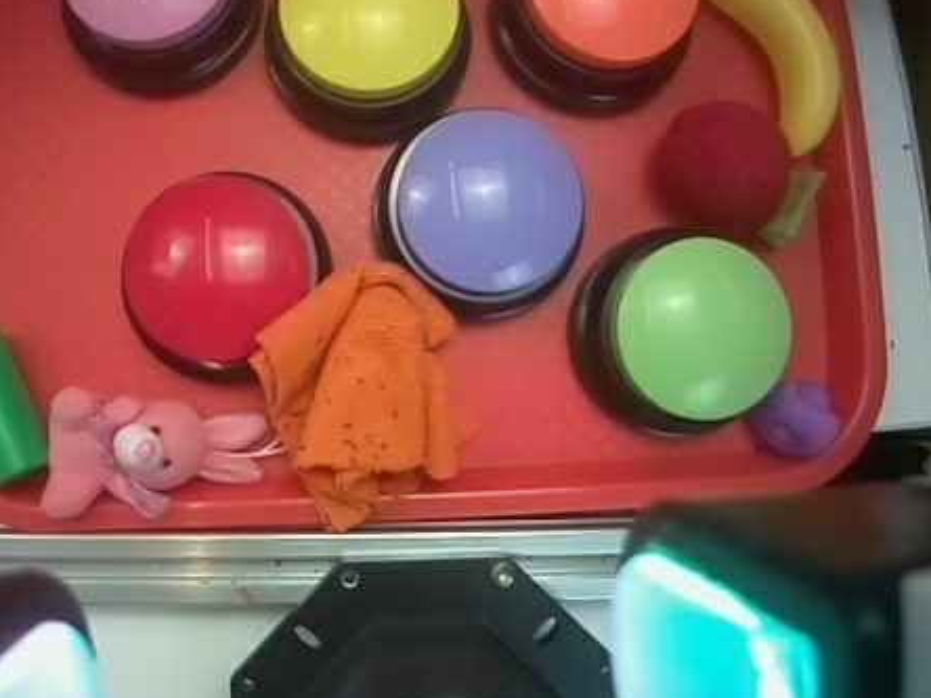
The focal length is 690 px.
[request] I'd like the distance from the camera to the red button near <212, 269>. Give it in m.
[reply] 0.266m
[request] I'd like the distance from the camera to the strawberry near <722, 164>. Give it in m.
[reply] 0.259m
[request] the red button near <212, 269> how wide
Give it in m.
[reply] 0.079m
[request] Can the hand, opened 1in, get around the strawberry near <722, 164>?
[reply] no
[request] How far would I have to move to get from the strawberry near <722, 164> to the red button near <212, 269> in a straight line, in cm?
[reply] 20.0cm
